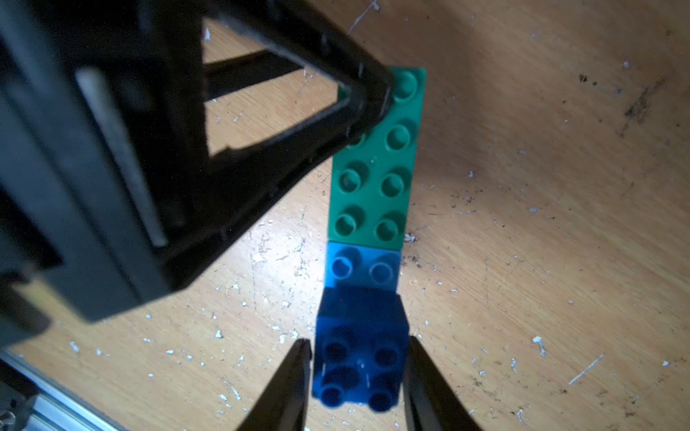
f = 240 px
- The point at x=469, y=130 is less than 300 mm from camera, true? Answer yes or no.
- yes
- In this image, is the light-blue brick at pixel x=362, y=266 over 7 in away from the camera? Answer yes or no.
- no
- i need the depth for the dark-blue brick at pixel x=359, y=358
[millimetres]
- approximately 84 mm
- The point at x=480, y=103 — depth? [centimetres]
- approximately 15.0 cm
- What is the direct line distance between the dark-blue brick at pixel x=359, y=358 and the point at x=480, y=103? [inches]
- approximately 6.0 in
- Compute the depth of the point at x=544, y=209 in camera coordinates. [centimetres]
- approximately 15.8 cm
